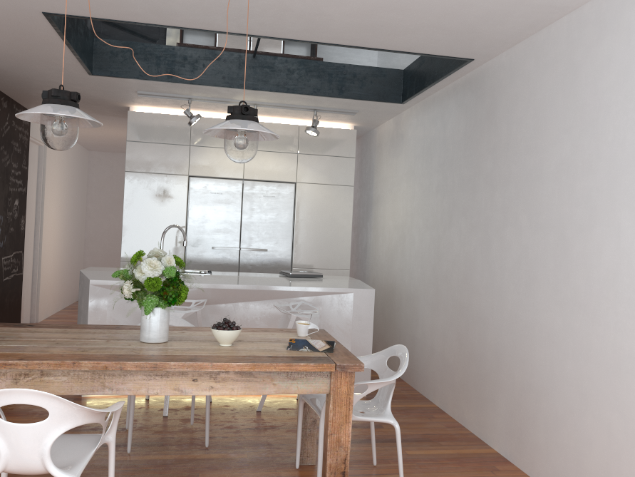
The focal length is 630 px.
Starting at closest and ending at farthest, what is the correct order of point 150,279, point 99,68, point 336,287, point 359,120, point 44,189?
1. point 150,279
2. point 336,287
3. point 99,68
4. point 359,120
5. point 44,189

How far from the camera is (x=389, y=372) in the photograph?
3.36 metres

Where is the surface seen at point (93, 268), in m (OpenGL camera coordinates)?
(-1.87, -0.25, -5.32)

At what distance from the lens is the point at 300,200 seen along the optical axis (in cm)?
678

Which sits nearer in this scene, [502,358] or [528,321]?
[528,321]

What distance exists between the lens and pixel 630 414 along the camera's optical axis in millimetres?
2687

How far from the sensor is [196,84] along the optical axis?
212 inches

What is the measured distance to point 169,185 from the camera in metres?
6.55

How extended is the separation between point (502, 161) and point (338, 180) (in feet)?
9.93

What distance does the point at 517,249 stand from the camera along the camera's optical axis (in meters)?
3.74

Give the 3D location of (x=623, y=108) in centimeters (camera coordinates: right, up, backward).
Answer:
(138, 59, -282)

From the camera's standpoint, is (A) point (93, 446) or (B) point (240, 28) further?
(B) point (240, 28)

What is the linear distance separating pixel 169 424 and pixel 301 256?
2.96m

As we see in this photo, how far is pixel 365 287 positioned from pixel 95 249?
7.16 meters

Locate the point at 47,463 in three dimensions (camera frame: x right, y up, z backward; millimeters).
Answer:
(-946, -789, -2238)

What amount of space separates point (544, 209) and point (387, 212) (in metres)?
3.07

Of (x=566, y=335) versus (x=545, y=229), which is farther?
(x=545, y=229)

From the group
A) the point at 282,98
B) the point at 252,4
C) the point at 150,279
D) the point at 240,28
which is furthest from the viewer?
the point at 282,98

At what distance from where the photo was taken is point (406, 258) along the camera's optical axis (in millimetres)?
5788

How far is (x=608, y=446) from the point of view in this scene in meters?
2.82

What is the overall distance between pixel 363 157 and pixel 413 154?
1.92m

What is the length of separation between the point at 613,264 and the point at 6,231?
5.82 metres

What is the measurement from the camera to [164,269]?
116 inches
